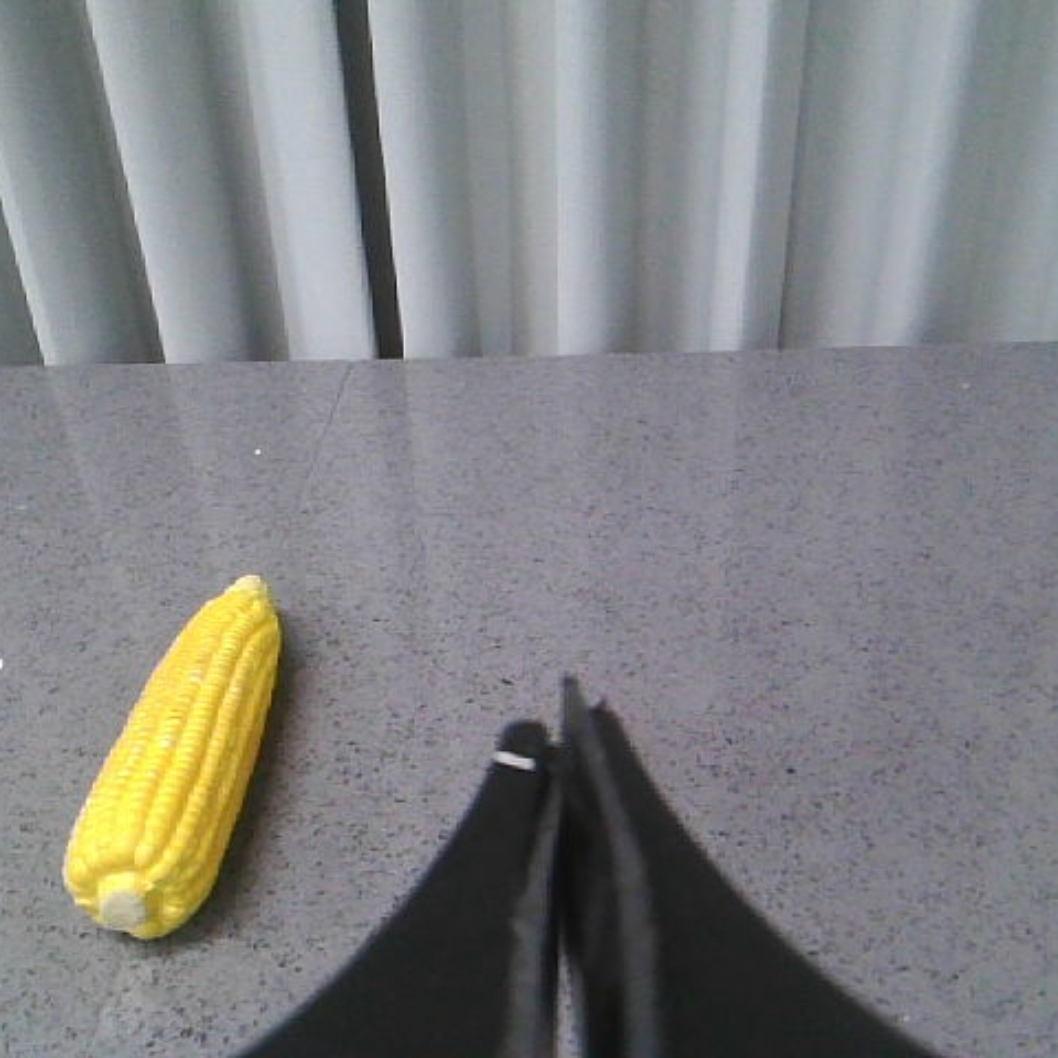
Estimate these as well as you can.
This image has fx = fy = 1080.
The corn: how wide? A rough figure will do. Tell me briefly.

The width across the corn works out to 5 centimeters.

